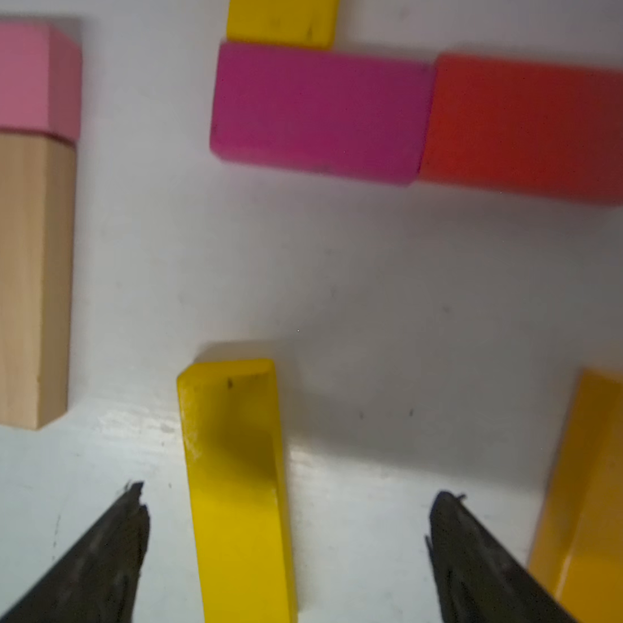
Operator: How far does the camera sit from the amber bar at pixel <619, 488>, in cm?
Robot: About 10.7 centimeters from the camera.
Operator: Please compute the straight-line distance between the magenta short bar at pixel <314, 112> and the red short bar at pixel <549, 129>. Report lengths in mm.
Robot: Around 61 millimeters.
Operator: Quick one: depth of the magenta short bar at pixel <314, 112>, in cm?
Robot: 10.7 centimeters.
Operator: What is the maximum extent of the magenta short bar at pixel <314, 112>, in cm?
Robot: Best guess, 6.0 centimeters.
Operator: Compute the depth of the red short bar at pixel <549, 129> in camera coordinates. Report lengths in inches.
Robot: Roughly 3.9 inches.
